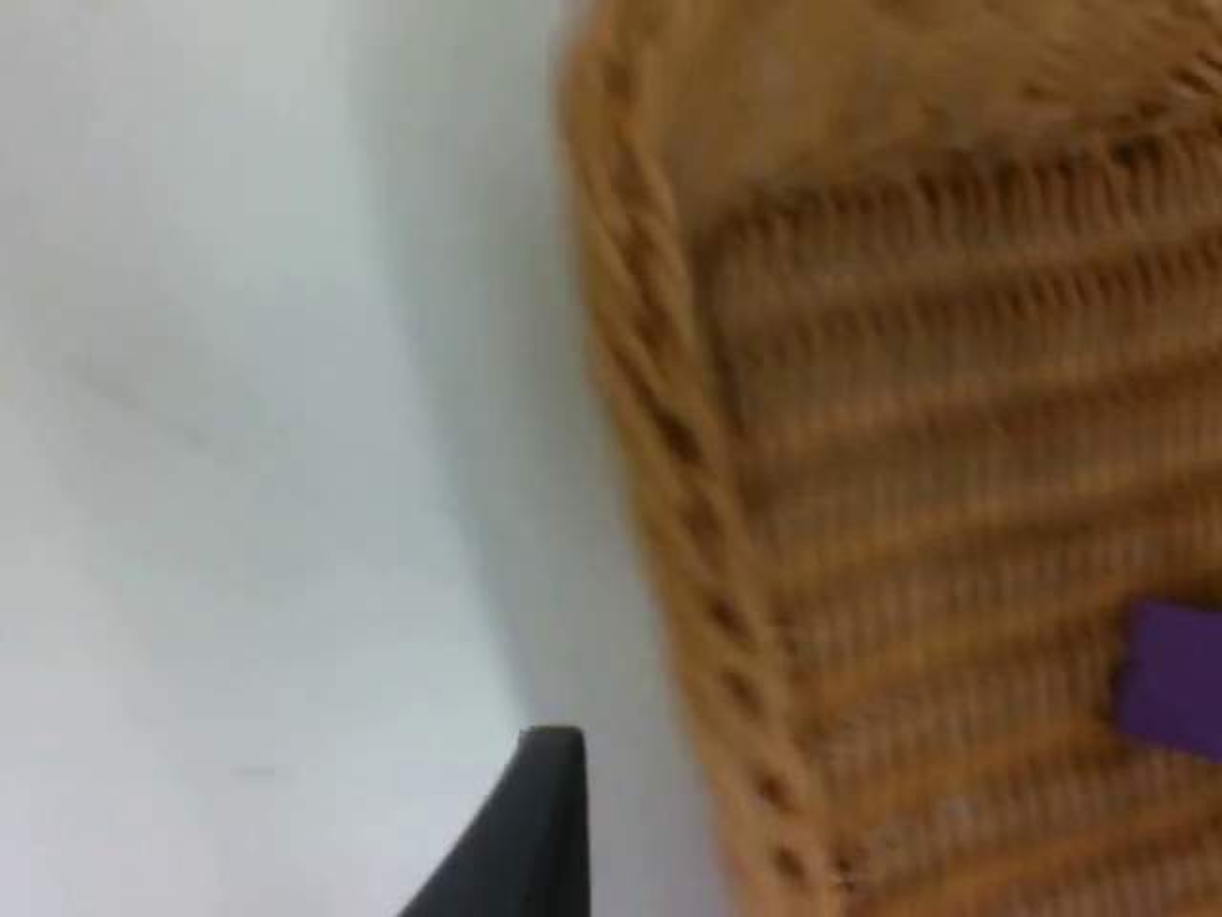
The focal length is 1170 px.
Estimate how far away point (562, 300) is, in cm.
22.5
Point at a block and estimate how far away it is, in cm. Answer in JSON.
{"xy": [1169, 679], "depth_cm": 25.1}
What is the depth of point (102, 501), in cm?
20.6
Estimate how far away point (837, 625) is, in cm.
23.8
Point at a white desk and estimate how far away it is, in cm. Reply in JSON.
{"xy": [230, 478], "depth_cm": 21.1}
